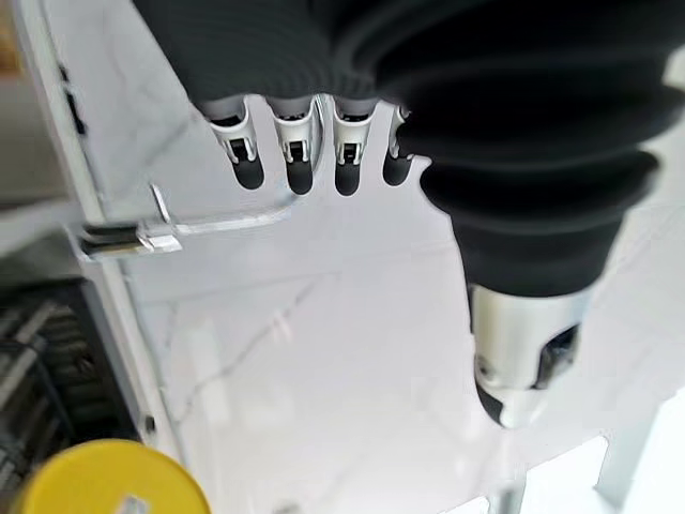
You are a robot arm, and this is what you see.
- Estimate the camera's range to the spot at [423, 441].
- 79.0 cm.
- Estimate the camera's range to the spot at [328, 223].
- 56.6 cm.
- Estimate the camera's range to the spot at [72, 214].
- 36.9 cm.
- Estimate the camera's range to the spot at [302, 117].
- 13.8 cm.
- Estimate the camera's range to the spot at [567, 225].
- 6.2 cm.
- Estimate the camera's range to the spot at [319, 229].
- 56.3 cm.
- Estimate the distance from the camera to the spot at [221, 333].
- 54.9 cm.
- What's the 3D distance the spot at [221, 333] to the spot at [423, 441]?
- 54.4 cm.
